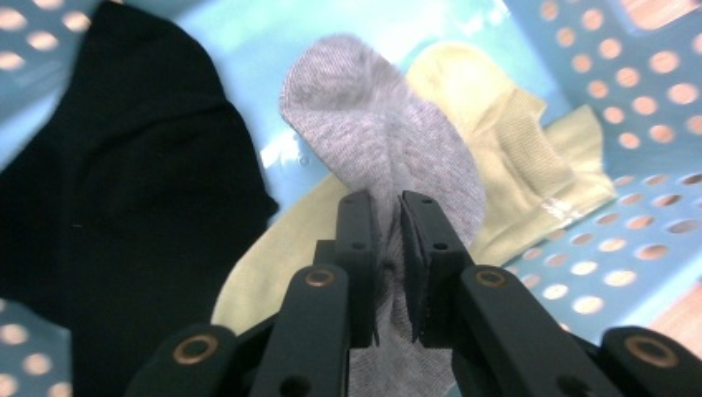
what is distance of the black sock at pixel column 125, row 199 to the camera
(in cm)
14.9 centimeters
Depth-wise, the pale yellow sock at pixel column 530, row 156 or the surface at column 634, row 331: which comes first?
The surface at column 634, row 331
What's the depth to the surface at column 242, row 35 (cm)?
17.3 centimeters
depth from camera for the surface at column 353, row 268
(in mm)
78 millimeters
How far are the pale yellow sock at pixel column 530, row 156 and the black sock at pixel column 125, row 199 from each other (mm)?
178 millimeters
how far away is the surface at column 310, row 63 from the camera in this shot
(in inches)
4.3 inches
